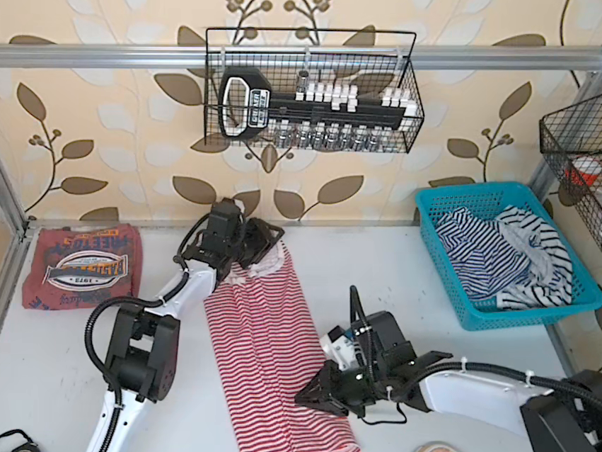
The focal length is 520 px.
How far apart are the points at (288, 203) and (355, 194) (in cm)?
15.6
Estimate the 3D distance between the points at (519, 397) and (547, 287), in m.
0.619
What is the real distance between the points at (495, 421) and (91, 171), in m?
0.921
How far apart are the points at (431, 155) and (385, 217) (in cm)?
18.8
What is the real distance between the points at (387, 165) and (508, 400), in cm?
70.7
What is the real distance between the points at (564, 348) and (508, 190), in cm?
36.1
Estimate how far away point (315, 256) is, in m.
1.169
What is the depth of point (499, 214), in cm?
117.8
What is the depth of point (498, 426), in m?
0.579
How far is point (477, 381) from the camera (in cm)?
59.4
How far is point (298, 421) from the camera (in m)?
0.920
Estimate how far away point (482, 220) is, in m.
1.166
